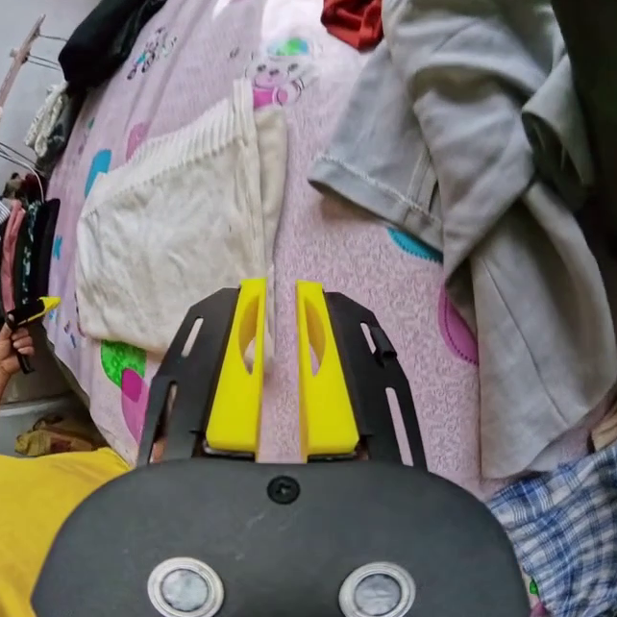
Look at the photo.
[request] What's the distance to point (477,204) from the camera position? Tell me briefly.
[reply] Seen from the camera, point (477,204) lies at a depth of 0.14 meters.
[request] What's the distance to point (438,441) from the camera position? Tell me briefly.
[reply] Seen from the camera, point (438,441) lies at a depth of 0.20 meters.
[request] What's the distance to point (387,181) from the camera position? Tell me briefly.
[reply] Seen from the camera, point (387,181) lies at a depth of 0.20 meters.
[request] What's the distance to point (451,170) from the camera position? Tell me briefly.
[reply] Seen from the camera, point (451,170) lies at a depth of 0.15 meters.
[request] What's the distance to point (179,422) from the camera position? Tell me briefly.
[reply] Seen from the camera, point (179,422) lies at a depth of 0.06 meters.
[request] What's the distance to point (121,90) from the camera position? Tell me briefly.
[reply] Seen from the camera, point (121,90) lies at a depth of 0.42 meters.
